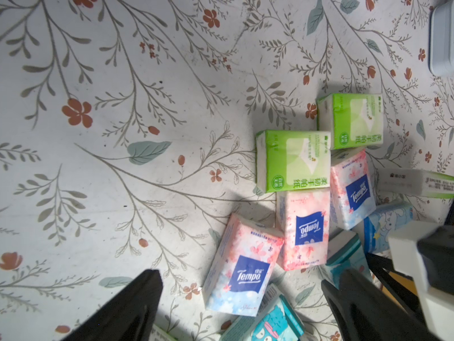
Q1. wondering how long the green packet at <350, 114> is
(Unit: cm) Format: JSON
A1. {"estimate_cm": 7.4}

